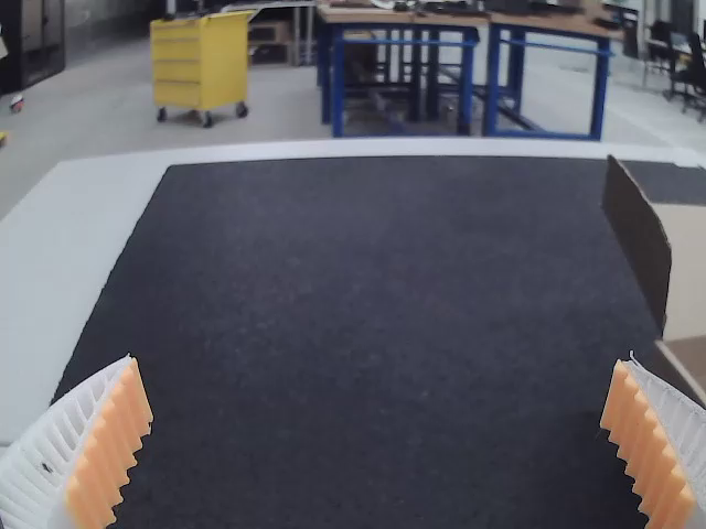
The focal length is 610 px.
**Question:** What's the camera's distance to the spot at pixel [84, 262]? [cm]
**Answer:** Its depth is about 61.6 cm.

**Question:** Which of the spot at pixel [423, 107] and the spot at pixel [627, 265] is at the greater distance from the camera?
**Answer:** It would be the spot at pixel [423, 107].

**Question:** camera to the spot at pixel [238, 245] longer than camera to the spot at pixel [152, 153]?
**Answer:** No.

